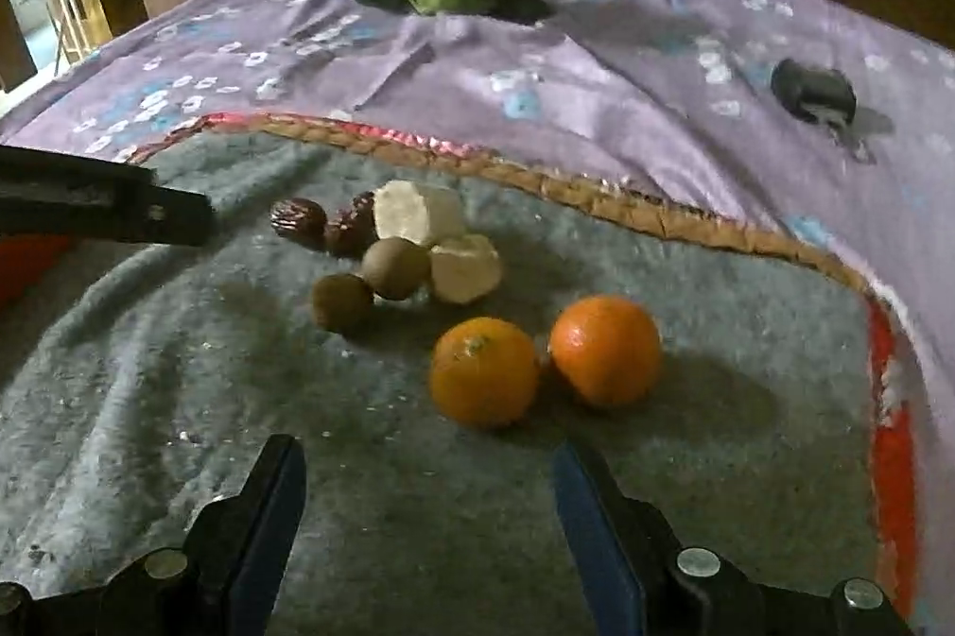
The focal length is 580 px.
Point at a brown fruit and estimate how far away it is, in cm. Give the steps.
Pixel: (397, 265)
Edges: (361, 269), (430, 269)
Span in pixels = 430 - 361 = 69 px
Real span ≈ 2.4 cm
Distance from the camera = focal length × real span / span in pixels = 580 × 2.4 / 69 = 20.2 cm
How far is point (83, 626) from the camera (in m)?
0.061
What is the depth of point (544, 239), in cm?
23.1
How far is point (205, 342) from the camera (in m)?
0.214
